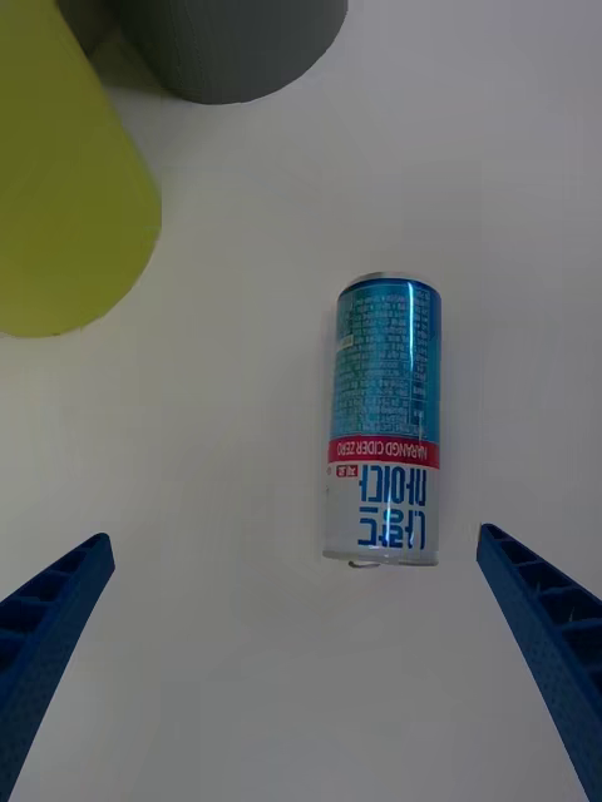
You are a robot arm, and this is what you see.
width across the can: 49 millimetres
